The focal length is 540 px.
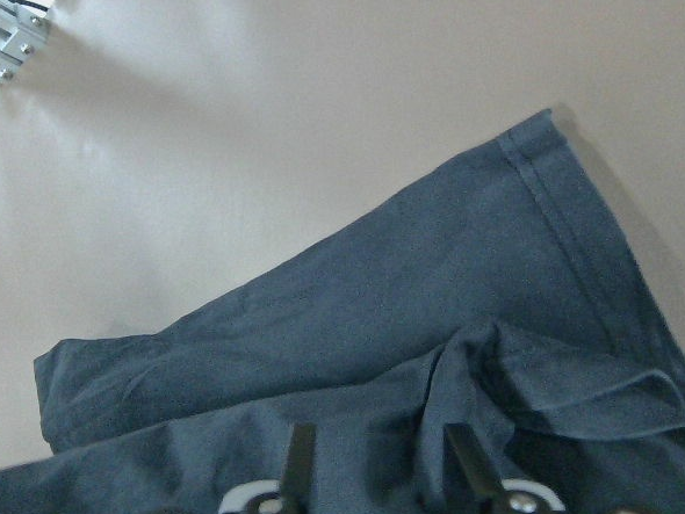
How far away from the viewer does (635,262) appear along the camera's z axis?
0.21 metres

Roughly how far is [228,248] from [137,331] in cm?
8.4

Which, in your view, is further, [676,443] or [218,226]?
[218,226]

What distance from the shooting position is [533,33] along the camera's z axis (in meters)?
0.25

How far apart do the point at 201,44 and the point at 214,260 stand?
16.1cm

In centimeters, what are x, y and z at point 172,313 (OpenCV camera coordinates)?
(-10.4, 3.5, 32.7)

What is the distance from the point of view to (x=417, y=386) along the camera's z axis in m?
0.22

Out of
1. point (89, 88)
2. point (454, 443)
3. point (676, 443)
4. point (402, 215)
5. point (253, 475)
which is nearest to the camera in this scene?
point (454, 443)

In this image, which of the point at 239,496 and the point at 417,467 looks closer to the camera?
the point at 239,496

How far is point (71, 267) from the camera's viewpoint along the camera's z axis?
1.260ft

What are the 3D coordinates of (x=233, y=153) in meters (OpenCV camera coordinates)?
(-0.067, -0.064, 0.333)

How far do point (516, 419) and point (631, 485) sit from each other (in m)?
0.04

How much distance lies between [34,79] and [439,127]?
0.38 meters

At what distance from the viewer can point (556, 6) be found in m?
0.25

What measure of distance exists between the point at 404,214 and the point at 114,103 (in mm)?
267

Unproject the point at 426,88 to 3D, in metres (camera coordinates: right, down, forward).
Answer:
(0.043, -0.086, 0.274)

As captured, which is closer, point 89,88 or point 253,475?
point 253,475

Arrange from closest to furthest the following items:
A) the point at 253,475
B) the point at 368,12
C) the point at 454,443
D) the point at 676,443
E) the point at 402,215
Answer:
the point at 454,443 → the point at 676,443 → the point at 253,475 → the point at 402,215 → the point at 368,12

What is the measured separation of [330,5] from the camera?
0.32m

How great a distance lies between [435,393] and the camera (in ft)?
0.65

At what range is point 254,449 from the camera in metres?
0.23

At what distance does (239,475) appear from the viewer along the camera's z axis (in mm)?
228

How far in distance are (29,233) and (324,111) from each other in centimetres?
27.1
